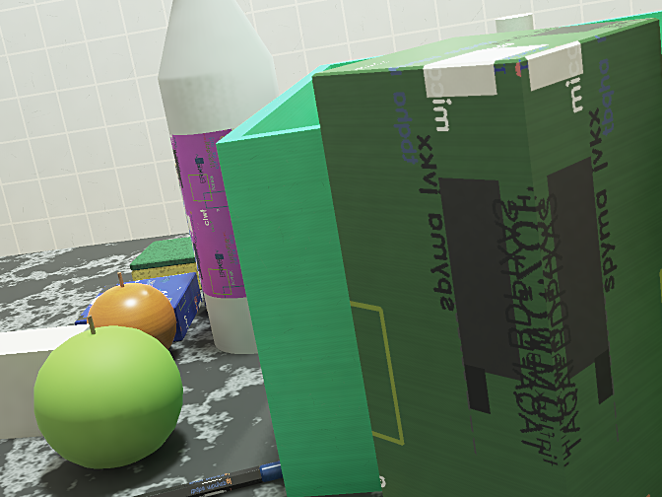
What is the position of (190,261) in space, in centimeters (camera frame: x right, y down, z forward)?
(-11.6, 1.1, 77.2)

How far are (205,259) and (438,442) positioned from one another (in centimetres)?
33.9

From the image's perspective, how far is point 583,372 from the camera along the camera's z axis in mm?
269

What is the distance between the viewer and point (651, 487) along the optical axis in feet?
0.993

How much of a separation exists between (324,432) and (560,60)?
9.14 inches

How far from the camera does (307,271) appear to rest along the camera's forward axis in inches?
15.94

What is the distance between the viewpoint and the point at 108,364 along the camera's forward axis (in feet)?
1.536

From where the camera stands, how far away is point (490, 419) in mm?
283

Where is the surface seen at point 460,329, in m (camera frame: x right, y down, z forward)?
(0.039, 0.024, 0.280)

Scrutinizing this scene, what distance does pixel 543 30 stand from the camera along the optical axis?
303 mm

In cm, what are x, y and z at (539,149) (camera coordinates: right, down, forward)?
(5.4, -2.6, 24.5)

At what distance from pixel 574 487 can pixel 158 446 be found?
0.898 feet

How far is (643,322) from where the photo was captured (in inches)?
11.41

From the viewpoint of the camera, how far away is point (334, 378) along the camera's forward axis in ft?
1.372

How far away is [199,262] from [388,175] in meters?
0.361

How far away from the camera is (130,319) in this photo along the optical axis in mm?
606
